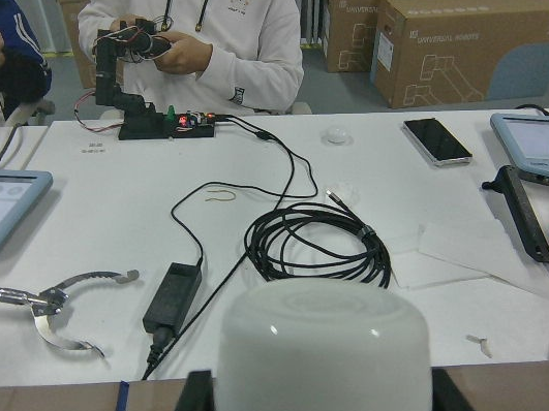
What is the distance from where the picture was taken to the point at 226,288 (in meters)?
0.693

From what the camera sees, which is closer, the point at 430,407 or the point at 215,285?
the point at 430,407

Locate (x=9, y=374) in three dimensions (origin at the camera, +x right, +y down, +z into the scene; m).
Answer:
(-0.325, 0.208, 0.587)

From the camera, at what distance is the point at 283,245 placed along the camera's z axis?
73.3cm

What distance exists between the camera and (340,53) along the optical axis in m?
2.909

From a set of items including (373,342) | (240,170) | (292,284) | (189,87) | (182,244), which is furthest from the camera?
(189,87)

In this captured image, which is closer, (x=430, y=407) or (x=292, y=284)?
(x=430, y=407)

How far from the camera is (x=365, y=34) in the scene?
2.829 m

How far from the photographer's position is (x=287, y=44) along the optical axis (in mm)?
1310

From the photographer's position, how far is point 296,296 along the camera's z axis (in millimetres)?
136

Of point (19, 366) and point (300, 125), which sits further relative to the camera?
point (300, 125)

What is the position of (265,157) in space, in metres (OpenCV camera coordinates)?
(-0.018, -0.095, 0.952)

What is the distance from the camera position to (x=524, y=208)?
77.7 centimetres

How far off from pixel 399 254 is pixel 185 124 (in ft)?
1.743

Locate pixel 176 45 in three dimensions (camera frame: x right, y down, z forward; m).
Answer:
(-0.224, -0.365, 1.114)

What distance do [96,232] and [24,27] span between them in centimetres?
89.0

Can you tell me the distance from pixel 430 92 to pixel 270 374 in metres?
2.673

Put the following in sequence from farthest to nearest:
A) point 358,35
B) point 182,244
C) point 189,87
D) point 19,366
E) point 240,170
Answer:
point 358,35, point 189,87, point 240,170, point 182,244, point 19,366

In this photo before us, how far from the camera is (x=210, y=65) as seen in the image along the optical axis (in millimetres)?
1187

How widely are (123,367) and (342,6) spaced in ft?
8.462

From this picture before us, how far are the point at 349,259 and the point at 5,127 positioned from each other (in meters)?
0.803

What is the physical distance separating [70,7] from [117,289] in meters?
2.319

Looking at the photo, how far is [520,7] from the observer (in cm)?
240.7
